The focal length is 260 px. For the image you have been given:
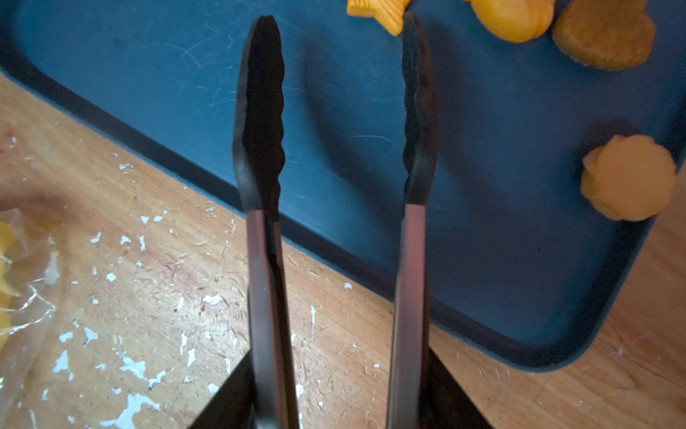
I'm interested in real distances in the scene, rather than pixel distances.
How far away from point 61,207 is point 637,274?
350mm

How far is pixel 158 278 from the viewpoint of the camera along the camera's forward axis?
0.160 metres

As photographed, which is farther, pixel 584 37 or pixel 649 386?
pixel 649 386

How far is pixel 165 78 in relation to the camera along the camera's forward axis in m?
0.151

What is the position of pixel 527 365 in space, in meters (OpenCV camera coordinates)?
(0.101, 0.076, 0.146)

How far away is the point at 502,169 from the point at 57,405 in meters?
0.299

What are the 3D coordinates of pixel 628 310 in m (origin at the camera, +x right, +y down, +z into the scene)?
(0.169, 0.053, 0.158)

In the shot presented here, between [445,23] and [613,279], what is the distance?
16.3cm

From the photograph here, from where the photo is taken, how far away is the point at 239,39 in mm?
149

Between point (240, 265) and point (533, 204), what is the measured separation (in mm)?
176

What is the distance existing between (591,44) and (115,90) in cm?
27.0

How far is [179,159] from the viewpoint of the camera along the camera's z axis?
0.152 meters

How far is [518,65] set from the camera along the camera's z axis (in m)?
0.150

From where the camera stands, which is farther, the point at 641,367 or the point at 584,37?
the point at 641,367

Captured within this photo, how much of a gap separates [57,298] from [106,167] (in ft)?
0.264

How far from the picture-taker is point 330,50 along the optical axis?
0.150 metres

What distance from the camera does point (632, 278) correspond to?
0.158 m

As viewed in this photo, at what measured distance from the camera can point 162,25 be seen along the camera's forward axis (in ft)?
0.493

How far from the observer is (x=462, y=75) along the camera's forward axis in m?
0.150

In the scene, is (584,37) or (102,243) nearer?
(584,37)

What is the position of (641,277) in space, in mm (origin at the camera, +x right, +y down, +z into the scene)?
(177, 34, 158)
